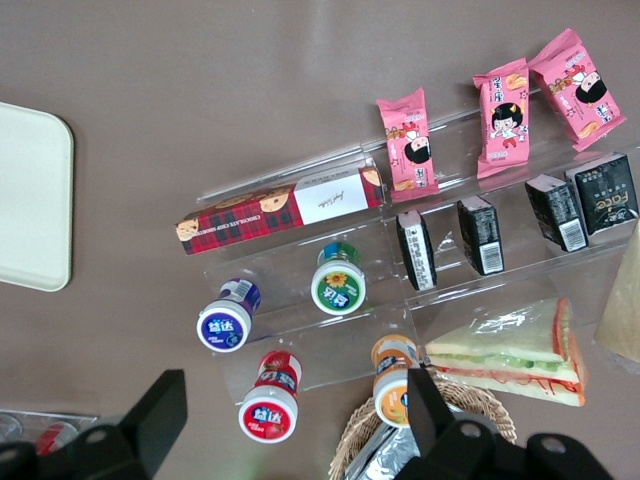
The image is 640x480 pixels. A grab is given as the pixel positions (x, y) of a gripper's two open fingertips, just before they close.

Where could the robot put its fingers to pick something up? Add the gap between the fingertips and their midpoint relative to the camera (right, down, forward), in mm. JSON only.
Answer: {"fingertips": [[371, 123], [435, 151]], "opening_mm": 86, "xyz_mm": [97, -126, 469]}

